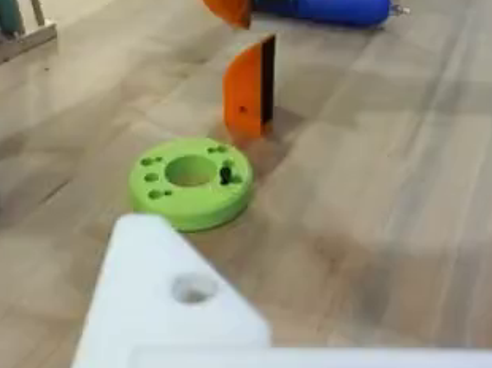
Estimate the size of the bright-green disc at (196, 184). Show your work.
Real size: about 8.7 cm
Edge pixels: (129, 184), (253, 184)
Size in pixels = 253 - 129 = 124 px
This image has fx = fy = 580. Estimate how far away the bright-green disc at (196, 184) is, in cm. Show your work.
Distance = focal length * real size / size in pixels = 580 * 8.7 / 124 = 40.7 cm
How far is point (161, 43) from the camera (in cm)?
62.7
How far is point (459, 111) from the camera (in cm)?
52.6
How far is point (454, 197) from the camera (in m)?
0.431
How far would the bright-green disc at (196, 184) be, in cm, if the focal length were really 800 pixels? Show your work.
Distance = focal length * real size / size in pixels = 800 * 8.7 / 124 = 56.1 cm
